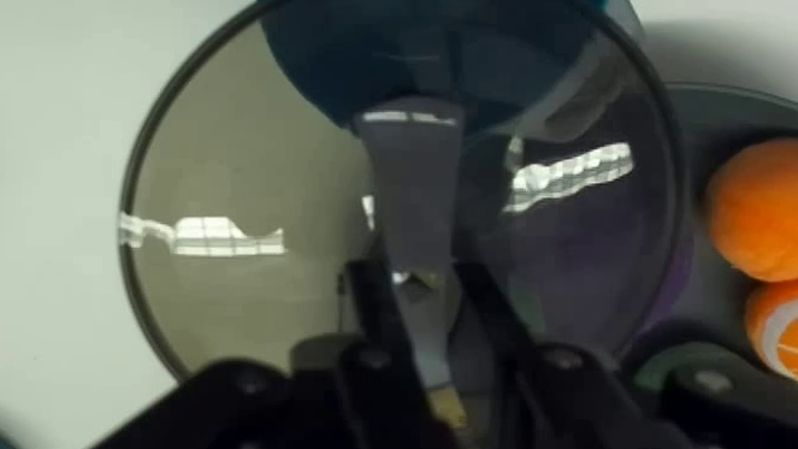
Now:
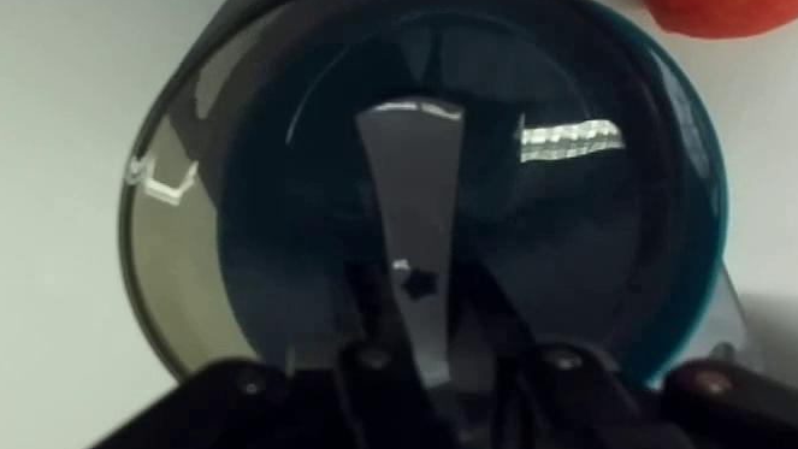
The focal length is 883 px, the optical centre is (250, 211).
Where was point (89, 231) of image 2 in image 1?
[153, 36]
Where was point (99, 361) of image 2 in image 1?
hidden
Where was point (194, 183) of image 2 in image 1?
out of view
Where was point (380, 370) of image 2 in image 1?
on the gripper
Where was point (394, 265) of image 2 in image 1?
moved
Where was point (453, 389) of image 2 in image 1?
moved
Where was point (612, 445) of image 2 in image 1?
on the gripper
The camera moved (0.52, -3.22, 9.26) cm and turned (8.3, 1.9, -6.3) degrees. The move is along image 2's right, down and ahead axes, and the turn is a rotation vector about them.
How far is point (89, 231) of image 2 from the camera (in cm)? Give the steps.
In image 1: (153, 36)
Lens distortion: small
Corrected for the turn = (153, 36) rotated by (-8.3, -1.9, 6.3) degrees = (138, 154)
Disparity in y = 154 - 231 = -77 px
Pixels from centre = 154 - 211 = -57 px
Depth = (focal length × move down - pixels from centre × move ahead) / disparity = (883 × (-3.22) - (-57) × 9.26) / (-77) = (-2843.26 - (-527.82)) / (-77) = -2315.44 / (-77) = 30.1 cm
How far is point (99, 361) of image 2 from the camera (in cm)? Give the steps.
In image 1: hidden, so can't triangulate
Estimated depth ≈ 31.8 cm
